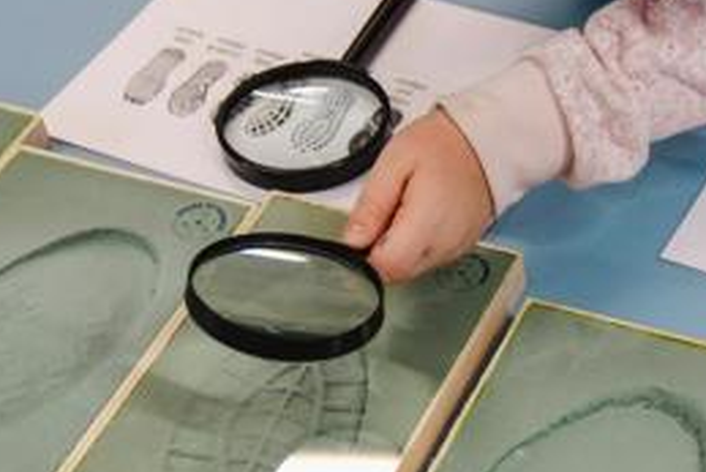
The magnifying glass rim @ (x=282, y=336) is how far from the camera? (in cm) 114.5 cm
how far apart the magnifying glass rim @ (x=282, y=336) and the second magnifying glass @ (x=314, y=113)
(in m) 0.220 m
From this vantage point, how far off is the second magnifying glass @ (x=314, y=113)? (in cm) 133.1 cm
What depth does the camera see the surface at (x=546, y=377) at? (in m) 1.185 m
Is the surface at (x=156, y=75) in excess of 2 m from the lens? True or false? False
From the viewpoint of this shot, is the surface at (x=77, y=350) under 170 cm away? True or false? True
